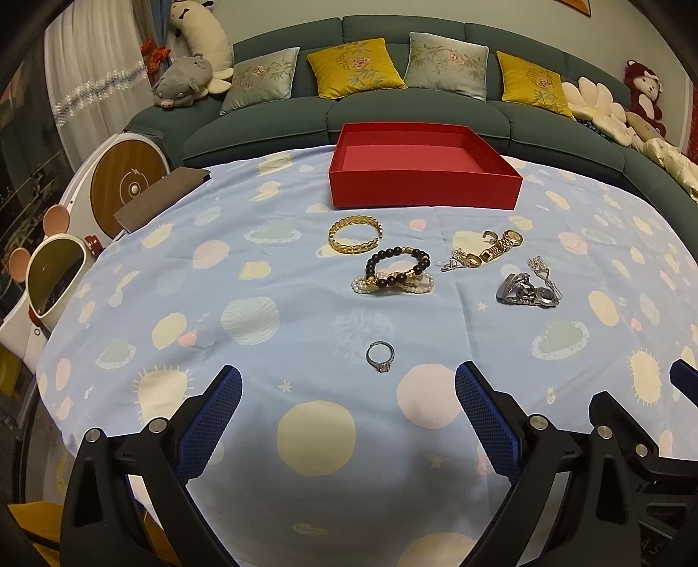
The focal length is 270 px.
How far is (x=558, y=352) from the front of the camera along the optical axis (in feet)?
0.553

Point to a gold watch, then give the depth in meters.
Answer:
(502, 244), 0.252 meters

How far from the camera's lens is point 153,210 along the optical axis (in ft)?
1.270

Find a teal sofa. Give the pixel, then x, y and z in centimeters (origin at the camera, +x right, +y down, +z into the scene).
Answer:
(393, 109), at (15.6, -67.2, 81.8)

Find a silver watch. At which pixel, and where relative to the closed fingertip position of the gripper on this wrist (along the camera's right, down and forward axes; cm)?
(528, 292), offset (16.0, -3.6, 7.4)

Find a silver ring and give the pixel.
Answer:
(381, 356)

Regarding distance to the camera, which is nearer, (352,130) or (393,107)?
(352,130)

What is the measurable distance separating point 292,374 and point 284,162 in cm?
39.5

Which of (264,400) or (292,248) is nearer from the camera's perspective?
(264,400)

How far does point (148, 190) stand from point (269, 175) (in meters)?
0.312

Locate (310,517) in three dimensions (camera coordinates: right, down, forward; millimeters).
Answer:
(-24, 133, 118)

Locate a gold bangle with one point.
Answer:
(356,236)

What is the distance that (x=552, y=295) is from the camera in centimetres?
20.0

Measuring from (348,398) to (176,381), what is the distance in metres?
0.142

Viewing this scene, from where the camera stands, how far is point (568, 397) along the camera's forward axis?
5.62 inches

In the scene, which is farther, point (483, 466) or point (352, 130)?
point (352, 130)

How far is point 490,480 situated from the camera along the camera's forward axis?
0.119 meters

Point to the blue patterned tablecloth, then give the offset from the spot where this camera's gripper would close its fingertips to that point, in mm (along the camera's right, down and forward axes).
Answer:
[306, 305], offset (-37, -24, 94)

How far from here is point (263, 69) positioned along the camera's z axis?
0.987m

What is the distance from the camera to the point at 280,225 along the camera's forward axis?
1.020ft

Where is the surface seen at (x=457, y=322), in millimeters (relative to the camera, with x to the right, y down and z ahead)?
(85, 23, 201)

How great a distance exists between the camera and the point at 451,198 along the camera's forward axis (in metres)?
0.296

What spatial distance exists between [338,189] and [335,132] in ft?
2.450
